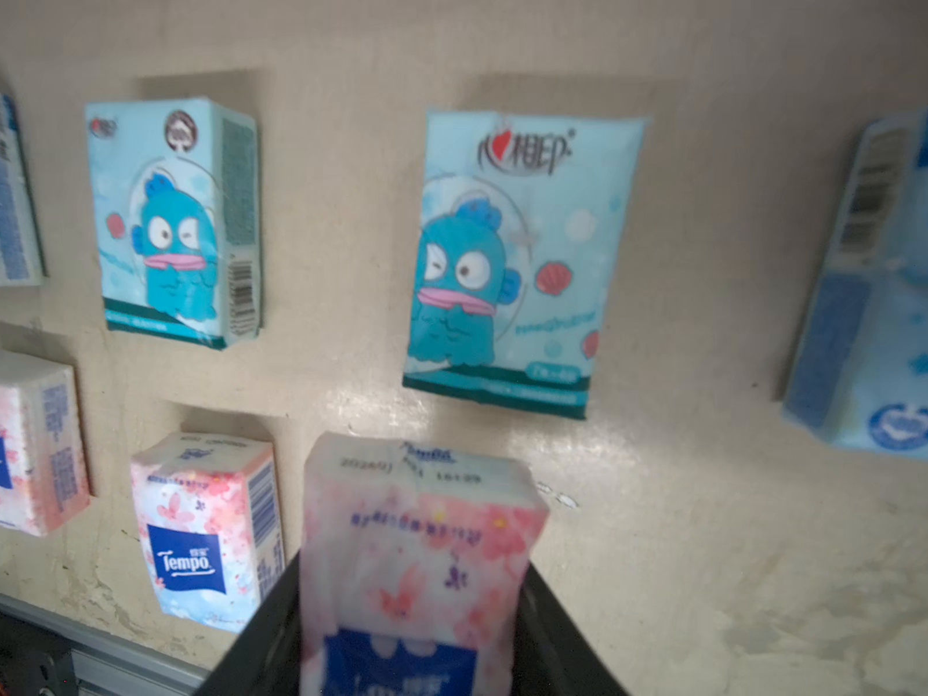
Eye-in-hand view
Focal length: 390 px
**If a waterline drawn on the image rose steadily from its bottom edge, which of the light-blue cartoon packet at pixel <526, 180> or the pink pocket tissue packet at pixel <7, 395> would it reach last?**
the light-blue cartoon packet

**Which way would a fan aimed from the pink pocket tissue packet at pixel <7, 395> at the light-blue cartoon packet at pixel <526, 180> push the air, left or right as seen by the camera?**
right

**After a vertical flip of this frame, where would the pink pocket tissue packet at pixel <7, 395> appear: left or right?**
left

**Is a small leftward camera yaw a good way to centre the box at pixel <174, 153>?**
yes

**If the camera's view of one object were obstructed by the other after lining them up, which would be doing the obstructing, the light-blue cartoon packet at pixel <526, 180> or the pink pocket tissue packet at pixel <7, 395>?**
the light-blue cartoon packet

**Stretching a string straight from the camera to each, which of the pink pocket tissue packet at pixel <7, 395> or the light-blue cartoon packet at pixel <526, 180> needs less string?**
the light-blue cartoon packet

